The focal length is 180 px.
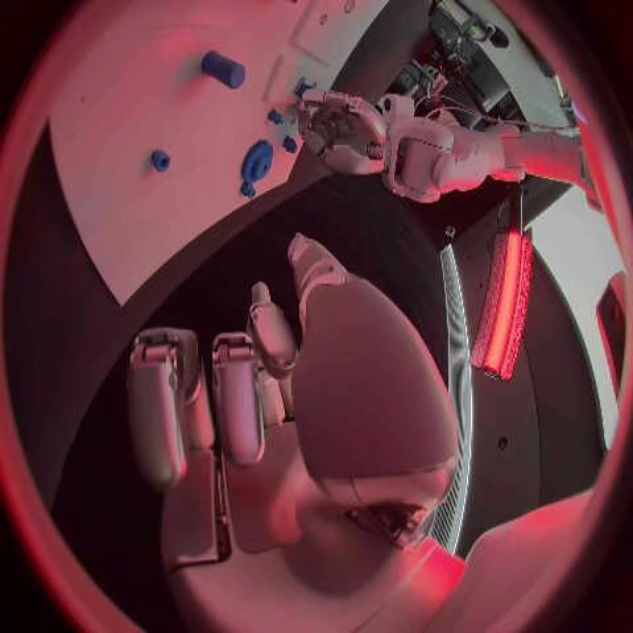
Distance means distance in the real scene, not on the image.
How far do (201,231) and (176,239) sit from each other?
0.049m

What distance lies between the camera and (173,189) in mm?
135

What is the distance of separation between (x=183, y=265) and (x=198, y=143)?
183mm

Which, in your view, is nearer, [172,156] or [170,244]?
[172,156]

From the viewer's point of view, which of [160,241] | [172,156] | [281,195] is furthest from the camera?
[281,195]

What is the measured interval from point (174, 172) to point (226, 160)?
0.078 meters

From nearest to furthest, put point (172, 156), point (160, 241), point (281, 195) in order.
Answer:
point (172, 156), point (160, 241), point (281, 195)

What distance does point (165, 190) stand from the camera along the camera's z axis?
0.126 m

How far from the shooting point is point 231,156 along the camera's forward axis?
0.182m

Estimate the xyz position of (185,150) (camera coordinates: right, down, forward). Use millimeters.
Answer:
(-122, -129, 117)

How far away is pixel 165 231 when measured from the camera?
0.162 m

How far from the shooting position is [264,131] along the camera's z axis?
198 millimetres

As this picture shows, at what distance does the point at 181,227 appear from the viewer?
0.186 metres

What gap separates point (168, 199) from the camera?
13.7cm

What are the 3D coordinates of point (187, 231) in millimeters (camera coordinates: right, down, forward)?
(-173, -96, 204)

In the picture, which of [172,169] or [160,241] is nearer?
[172,169]

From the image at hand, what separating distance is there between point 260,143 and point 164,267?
0.206 metres

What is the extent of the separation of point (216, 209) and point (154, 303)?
0.161 metres

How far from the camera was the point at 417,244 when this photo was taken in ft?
5.638

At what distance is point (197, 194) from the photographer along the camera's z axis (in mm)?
175

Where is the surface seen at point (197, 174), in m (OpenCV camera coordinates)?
(-0.130, -0.130, 0.154)
